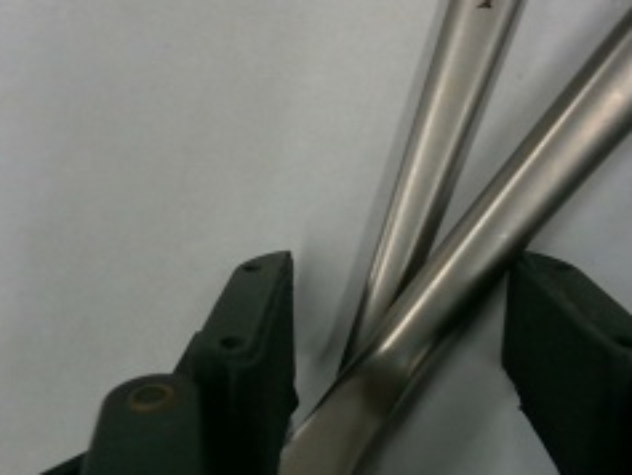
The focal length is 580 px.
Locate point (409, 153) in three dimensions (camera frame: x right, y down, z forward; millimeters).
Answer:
(18, -16, 109)

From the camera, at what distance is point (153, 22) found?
118 mm

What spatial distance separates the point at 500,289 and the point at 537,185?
0.02 metres

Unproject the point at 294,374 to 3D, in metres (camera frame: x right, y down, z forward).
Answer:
(-0.004, 0.026, 0.110)

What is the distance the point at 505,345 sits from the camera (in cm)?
10.5

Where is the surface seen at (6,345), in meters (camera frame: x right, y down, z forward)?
(-0.065, 0.023, 0.126)

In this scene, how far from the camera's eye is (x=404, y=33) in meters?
0.11

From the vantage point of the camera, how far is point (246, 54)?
115 mm

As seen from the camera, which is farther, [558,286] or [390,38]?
[390,38]

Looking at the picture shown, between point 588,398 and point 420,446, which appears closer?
point 588,398

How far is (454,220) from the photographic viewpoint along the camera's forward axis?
0.358 feet

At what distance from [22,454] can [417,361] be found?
0.09 meters

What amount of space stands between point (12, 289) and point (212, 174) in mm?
50

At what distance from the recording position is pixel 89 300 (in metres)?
0.12

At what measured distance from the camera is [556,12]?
10.5cm

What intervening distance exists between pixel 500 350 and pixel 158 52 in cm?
8.9

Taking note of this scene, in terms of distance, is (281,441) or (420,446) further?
(420,446)

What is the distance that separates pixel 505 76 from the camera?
10.6cm

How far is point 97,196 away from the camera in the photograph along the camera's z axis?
0.12 metres
